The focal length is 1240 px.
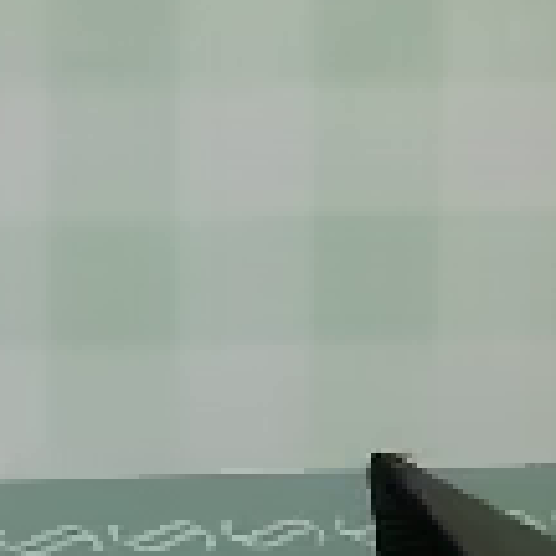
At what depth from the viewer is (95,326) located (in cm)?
35.5

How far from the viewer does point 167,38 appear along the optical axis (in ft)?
1.15

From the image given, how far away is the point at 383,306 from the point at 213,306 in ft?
0.17

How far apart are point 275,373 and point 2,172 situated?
99mm

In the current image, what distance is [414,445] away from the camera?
37.6 cm

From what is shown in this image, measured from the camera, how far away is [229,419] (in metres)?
0.36

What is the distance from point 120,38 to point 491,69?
10.8cm

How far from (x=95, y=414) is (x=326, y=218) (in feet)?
0.29

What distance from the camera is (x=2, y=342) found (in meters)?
0.35

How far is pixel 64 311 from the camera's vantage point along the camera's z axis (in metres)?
0.35

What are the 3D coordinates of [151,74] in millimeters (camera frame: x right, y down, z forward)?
(-36, -58, 350)

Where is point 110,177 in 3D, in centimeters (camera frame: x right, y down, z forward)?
(-4.8, -2.9, 35.1)

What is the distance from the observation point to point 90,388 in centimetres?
35.7

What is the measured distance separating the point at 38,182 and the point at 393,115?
10.4 centimetres

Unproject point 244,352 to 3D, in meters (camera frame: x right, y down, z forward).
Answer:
(-0.010, 0.022, 0.364)

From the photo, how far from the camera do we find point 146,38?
0.35 metres

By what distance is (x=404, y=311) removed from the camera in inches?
14.63

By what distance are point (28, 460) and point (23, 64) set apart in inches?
4.50
